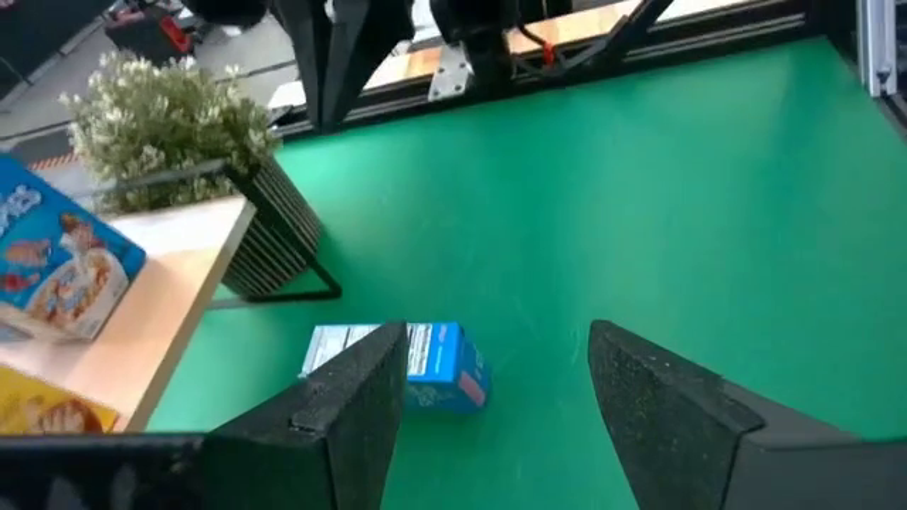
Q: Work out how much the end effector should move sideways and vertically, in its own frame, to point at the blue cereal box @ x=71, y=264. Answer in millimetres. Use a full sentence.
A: To center the blue cereal box @ x=71, y=264 on the tool axis, the gripper moves 258 millimeters to the left and 47 millimeters down.
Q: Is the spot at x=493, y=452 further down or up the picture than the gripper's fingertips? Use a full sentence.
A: In the picture, the spot at x=493, y=452 appears further down.
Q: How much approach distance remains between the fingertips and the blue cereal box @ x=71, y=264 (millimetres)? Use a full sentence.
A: The blue cereal box @ x=71, y=264 lies ahead of the gripper tips, along the gripper axis, by 174 millimeters.
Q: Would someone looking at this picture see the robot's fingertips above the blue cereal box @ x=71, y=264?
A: No.
